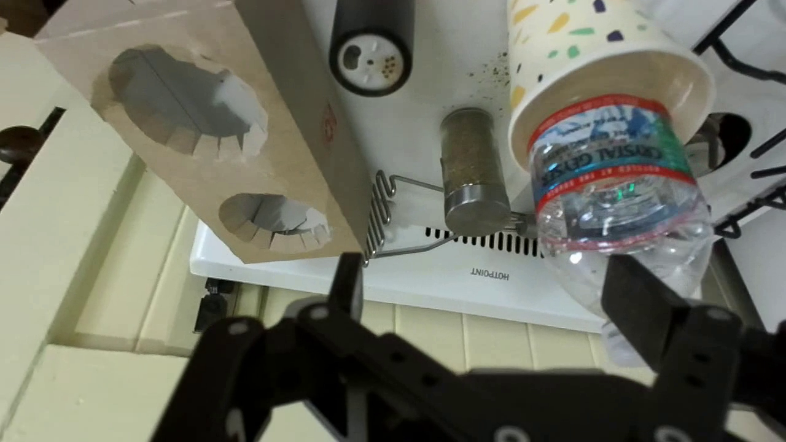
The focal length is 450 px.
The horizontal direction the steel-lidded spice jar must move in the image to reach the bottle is right.
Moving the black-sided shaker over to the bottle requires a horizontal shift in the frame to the right.
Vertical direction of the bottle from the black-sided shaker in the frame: down
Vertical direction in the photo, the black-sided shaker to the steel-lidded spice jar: down.
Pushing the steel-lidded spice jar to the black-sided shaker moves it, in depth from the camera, closer
